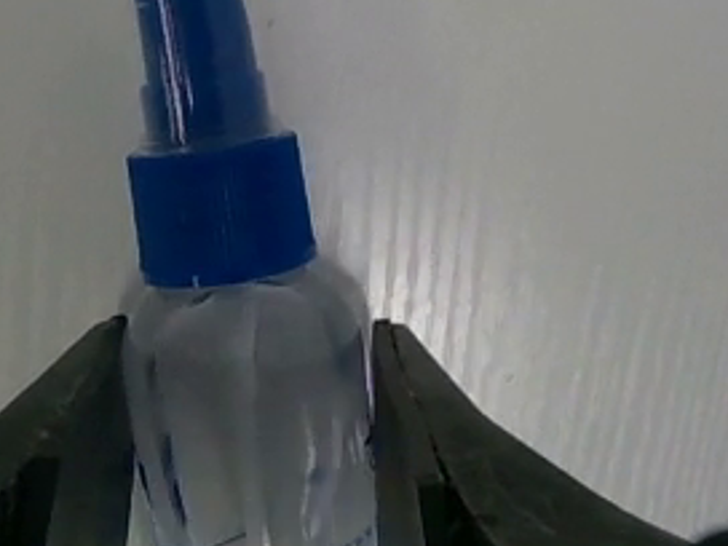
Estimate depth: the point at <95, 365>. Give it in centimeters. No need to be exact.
12 cm
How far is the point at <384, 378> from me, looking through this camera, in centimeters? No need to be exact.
13 cm
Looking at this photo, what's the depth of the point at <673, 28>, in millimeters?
159 mm
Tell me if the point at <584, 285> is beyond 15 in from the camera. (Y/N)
N
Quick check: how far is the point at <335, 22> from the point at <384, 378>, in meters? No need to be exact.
0.05 m
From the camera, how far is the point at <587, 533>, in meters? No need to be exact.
0.08 m
